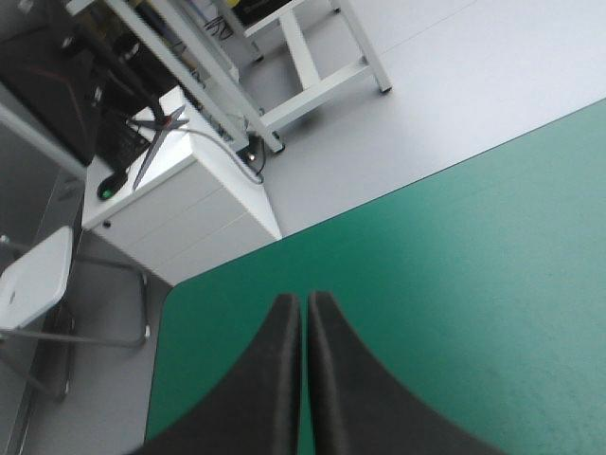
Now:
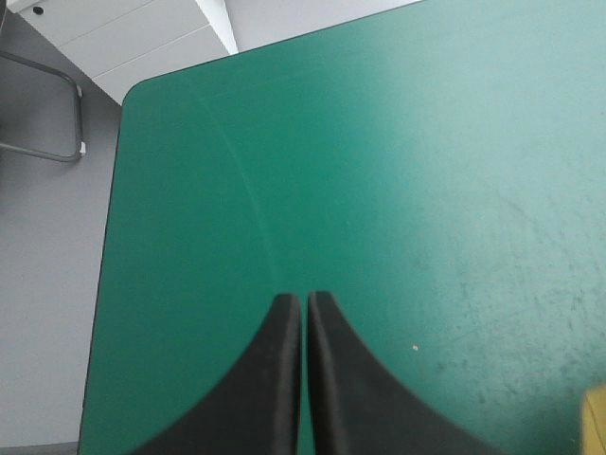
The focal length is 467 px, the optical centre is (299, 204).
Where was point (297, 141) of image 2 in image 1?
hidden
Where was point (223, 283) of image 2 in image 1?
out of view
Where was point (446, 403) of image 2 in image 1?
out of view
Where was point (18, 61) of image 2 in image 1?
[93, 261]
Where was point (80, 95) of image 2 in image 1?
[146, 283]
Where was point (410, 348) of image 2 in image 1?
out of view
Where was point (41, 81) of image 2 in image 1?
[112, 275]
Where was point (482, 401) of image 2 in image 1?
out of view
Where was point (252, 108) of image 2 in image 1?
[260, 298]
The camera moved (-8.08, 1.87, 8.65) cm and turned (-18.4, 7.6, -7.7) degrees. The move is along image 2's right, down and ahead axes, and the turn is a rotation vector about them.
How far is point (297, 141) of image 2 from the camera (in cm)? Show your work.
Same point in image 1: hidden, so can't triangulate
Estimated depth ≈ 47.0 cm
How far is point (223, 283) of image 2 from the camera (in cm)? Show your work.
Same point in image 1: out of view, so can't triangulate
Estimated depth ≈ 43.3 cm
